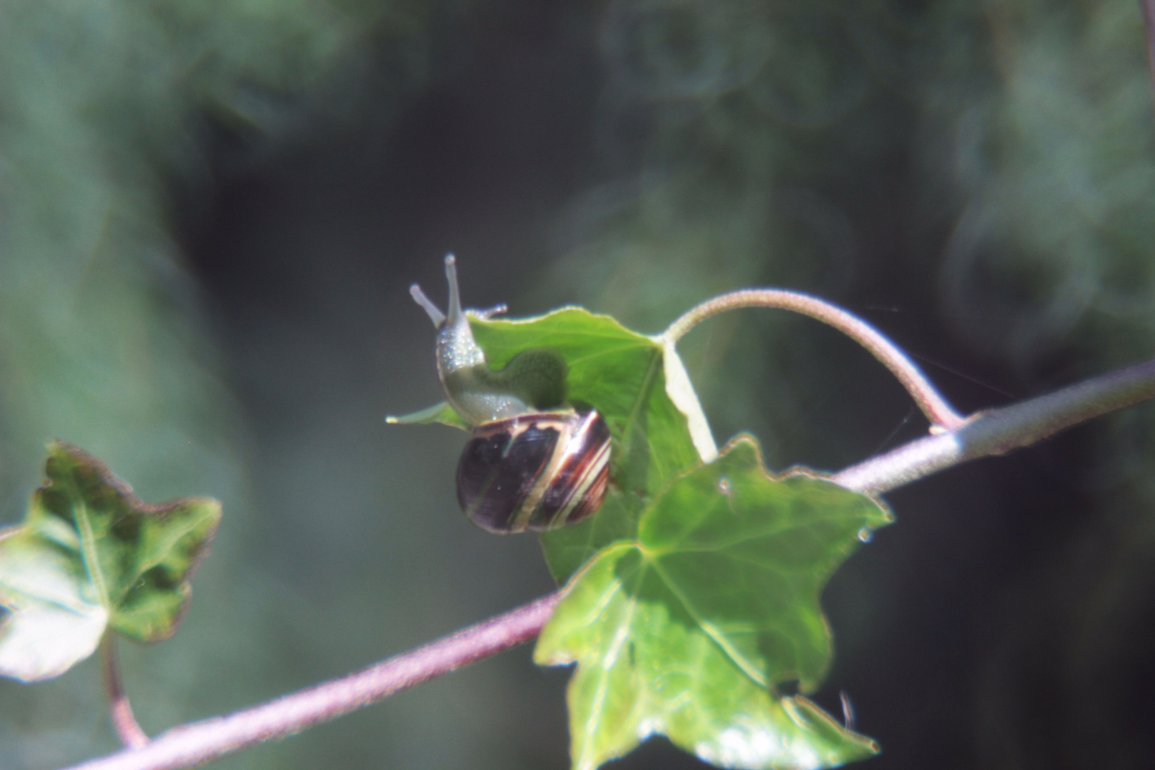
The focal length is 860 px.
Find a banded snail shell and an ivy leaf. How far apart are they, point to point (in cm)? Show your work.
Banded snail shell: at (535, 471), depth ≈ 10.1 cm
Ivy leaf: at (622, 404), depth ≈ 10.5 cm
Difference in the image plane ≈ 1.3 cm
Depth difference = 10.5 - 10.1 = 0.4 cm
Straight-line distance = sqrt(difference in the image plane^2 + depth difference^2) = sqrt(1.3^2 + 0.4^2) = 1.4 cm
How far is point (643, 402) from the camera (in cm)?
10.4
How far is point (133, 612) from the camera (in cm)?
9.2
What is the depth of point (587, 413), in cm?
10.6
